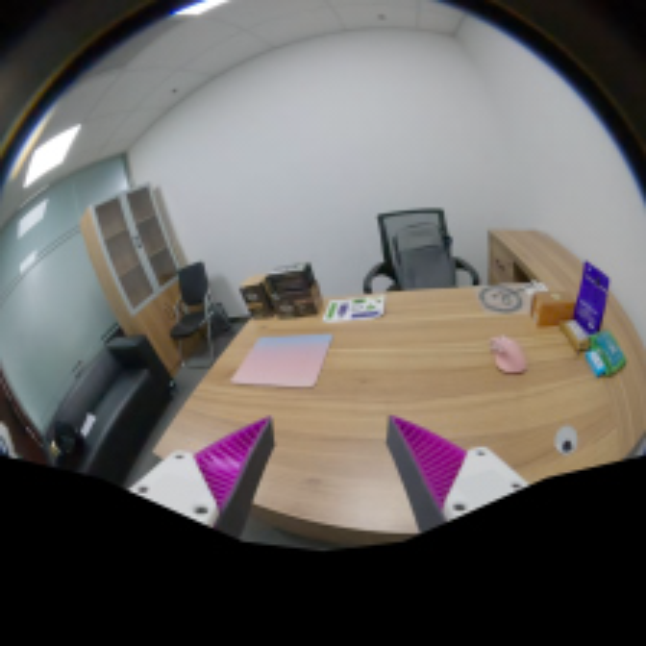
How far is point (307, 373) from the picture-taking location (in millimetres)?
625

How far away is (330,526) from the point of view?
30.4 centimetres

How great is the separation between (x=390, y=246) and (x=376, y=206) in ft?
1.618

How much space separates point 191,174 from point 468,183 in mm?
2398

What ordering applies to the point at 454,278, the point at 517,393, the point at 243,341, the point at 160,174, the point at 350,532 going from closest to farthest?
the point at 350,532, the point at 517,393, the point at 243,341, the point at 454,278, the point at 160,174

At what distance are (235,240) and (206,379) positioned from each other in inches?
71.08

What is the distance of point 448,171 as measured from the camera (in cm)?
140.0

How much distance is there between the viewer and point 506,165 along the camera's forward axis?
1179mm

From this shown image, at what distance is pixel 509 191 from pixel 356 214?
1.262m

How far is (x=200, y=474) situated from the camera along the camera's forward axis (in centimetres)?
8.0

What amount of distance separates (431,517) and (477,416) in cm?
42.5

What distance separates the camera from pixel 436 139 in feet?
4.213

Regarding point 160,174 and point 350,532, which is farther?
point 160,174

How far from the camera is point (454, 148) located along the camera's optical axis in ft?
4.188

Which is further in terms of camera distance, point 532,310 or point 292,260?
point 292,260

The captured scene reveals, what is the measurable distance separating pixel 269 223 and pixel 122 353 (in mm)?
1704

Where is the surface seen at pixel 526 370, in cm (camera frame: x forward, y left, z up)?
(42.2, -46.0, -10.9)

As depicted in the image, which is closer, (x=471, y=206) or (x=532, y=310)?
(x=532, y=310)

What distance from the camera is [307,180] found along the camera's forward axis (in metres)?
1.732

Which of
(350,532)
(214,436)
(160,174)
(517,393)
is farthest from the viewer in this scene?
(160,174)

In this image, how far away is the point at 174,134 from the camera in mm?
1605

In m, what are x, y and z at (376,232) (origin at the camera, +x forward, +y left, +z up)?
(1.834, -0.408, 0.696)

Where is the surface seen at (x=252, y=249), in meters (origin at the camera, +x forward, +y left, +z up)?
(2.193, 0.653, 0.670)
